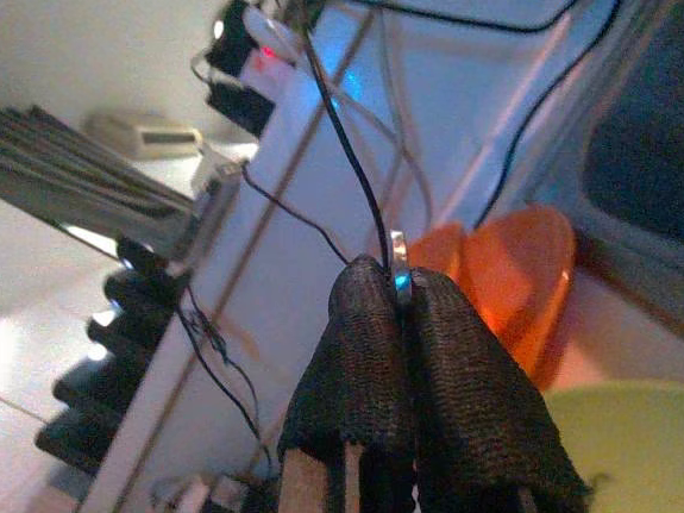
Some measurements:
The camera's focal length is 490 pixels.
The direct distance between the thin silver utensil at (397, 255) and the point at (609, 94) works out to 0.348 m.
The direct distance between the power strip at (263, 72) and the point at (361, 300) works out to 0.484 m.
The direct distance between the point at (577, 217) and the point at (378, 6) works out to 0.222 m.
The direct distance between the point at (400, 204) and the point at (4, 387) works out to 0.719 m.
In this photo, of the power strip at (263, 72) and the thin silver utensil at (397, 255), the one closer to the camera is the thin silver utensil.
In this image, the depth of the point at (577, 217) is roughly 0.303 m.
